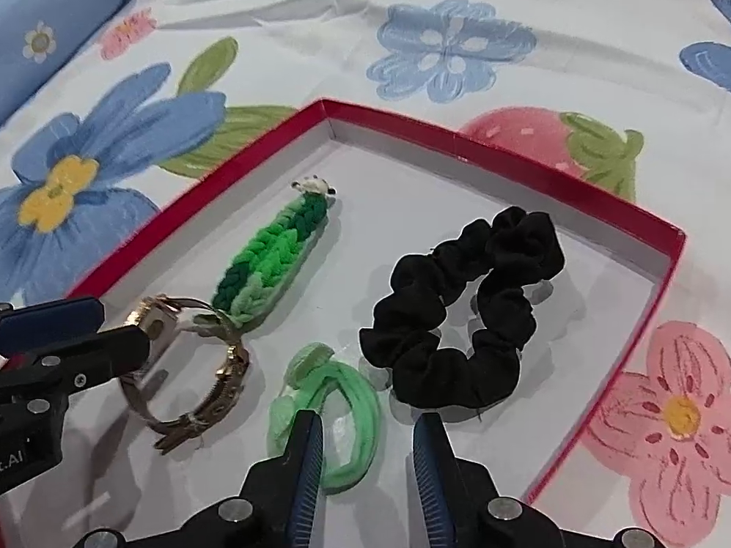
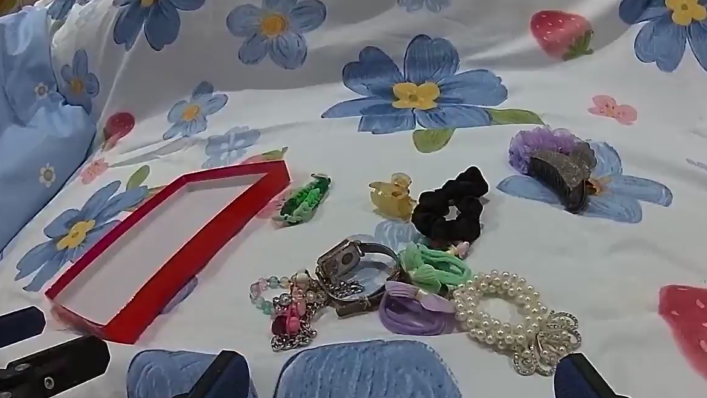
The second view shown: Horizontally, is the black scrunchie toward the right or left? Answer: Right.
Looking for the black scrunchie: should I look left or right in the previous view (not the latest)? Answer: Right.
